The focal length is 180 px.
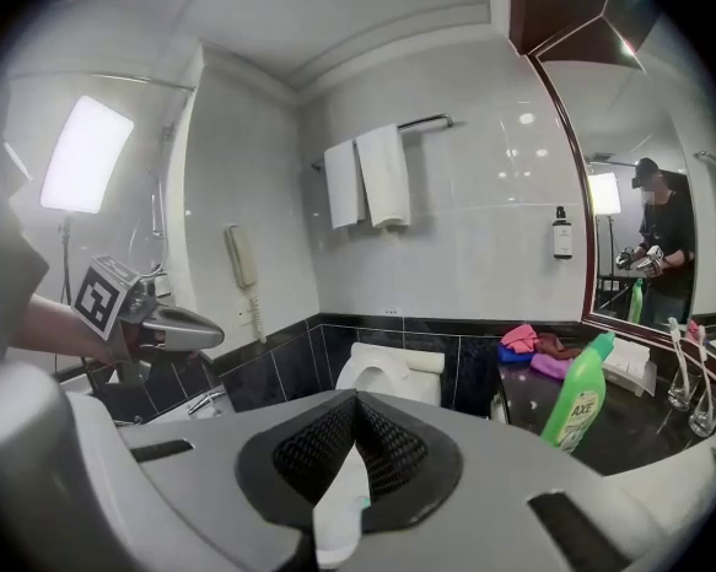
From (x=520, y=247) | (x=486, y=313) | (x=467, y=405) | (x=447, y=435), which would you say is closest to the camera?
(x=447, y=435)

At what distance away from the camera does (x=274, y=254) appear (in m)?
0.744

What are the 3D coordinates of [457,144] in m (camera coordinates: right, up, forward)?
(0.359, 0.516, 0.535)

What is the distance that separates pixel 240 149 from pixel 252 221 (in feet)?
1.032

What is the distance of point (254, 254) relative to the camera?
662mm

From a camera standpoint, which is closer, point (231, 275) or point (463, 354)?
point (231, 275)

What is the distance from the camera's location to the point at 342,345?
0.949 metres

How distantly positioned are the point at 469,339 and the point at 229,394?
0.921 meters

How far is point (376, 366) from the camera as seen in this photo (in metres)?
0.591

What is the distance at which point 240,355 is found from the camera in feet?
1.908

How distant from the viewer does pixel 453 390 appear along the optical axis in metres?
0.692

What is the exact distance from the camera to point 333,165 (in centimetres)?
69.7

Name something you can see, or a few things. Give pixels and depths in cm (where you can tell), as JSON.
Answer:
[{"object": "bottle", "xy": [579, 395]}, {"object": "toilet", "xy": [391, 368], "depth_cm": 57.0}]

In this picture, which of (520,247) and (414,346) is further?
(414,346)

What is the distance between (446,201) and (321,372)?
3.332 ft

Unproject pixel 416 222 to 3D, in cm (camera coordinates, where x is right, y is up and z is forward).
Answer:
(22.2, 23.9, 66.5)

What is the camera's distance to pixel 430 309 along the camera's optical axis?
0.697 m

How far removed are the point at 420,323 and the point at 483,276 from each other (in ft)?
0.981
